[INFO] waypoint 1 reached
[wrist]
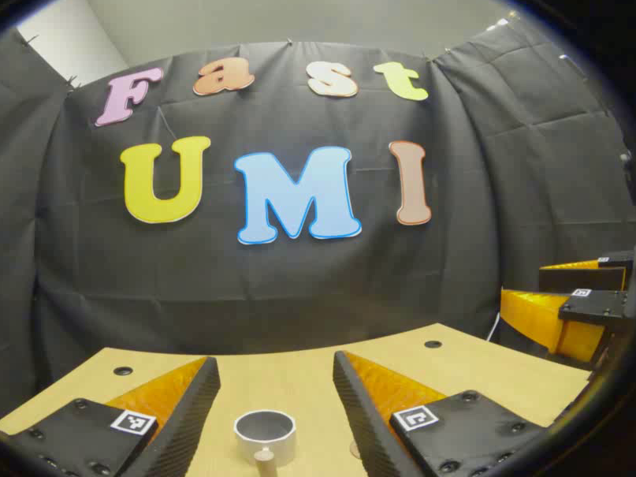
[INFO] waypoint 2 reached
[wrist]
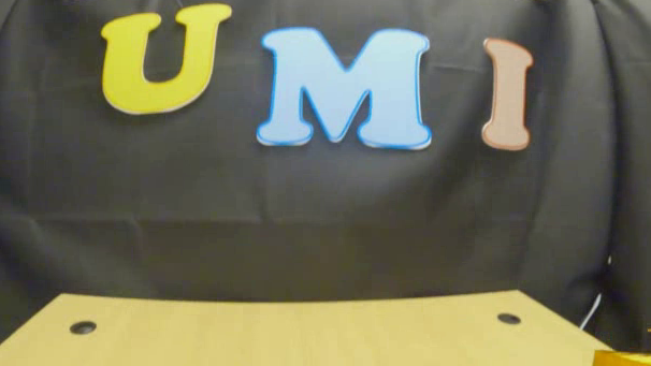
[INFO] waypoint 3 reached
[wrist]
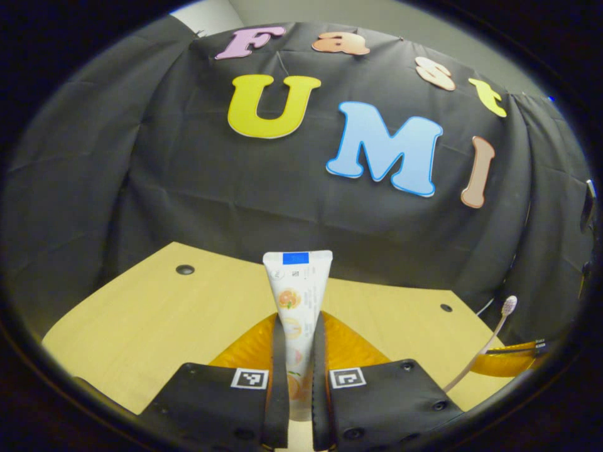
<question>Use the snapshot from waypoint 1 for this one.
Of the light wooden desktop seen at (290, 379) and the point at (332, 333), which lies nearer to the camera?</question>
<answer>the light wooden desktop seen at (290, 379)</answer>
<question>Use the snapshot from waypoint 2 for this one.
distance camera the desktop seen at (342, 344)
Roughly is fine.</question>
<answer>about 533 millimetres</answer>
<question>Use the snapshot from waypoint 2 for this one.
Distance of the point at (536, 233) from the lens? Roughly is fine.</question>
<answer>about 661 millimetres</answer>
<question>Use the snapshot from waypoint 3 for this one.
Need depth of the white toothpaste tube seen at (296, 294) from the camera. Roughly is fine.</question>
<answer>about 108 millimetres</answer>
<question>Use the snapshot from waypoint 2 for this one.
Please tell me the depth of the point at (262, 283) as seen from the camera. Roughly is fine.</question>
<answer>about 699 millimetres</answer>
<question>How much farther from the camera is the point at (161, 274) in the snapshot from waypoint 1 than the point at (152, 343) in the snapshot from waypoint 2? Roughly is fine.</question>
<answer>124 millimetres</answer>
